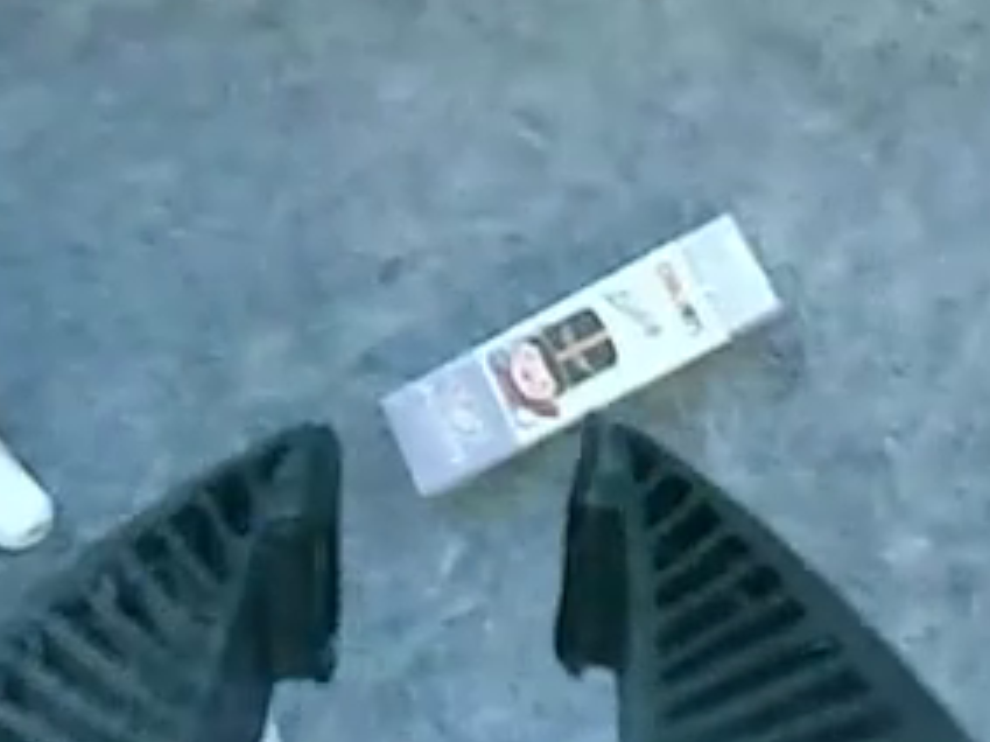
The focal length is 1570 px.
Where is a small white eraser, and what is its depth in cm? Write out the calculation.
Pixel: (666, 309)
Edge pixels: (405, 449), (756, 261)
Span in pixels = √((756 - 405)² + (449 - 261)²) = 398 px
Actual span ≈ 6.0 cm
Depth = focal length · actual span / span in pixels = 1570 · 6.0 / 398 = 23.7 cm
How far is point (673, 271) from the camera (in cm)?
23.2
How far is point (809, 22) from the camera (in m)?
0.25
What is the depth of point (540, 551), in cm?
24.5
